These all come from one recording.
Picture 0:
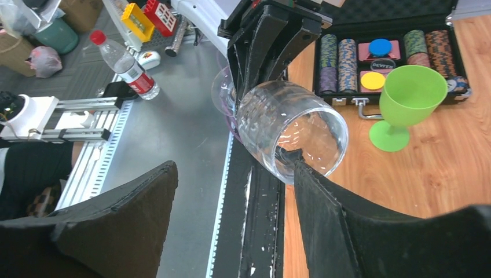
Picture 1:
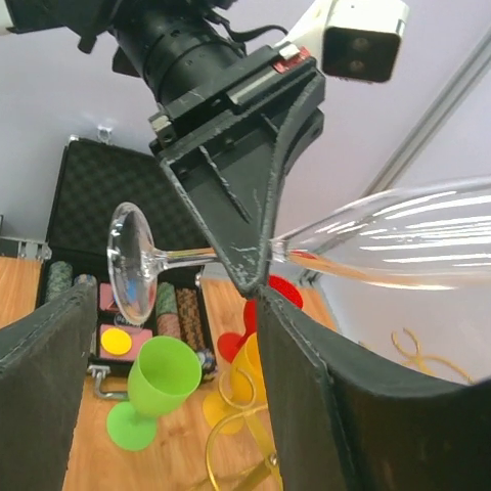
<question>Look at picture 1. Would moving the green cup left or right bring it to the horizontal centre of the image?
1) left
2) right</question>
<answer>2</answer>
